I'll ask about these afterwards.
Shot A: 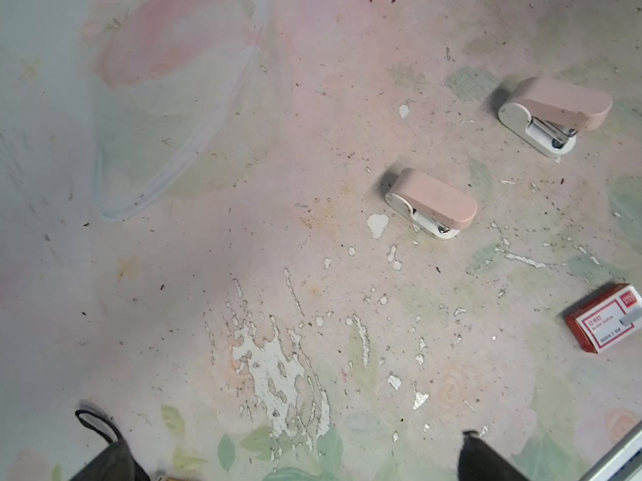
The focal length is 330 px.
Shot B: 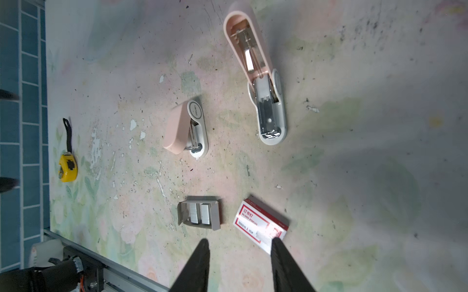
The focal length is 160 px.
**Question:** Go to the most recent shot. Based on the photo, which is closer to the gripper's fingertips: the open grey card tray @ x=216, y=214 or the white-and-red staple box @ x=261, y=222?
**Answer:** The white-and-red staple box.

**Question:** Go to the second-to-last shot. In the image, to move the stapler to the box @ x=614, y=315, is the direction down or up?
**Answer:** Down.

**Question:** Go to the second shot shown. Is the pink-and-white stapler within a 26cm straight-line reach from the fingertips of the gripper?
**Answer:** Yes.

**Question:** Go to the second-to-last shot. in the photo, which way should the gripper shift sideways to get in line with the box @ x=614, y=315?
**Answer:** Right.

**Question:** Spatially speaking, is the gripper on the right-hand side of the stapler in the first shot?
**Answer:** No.

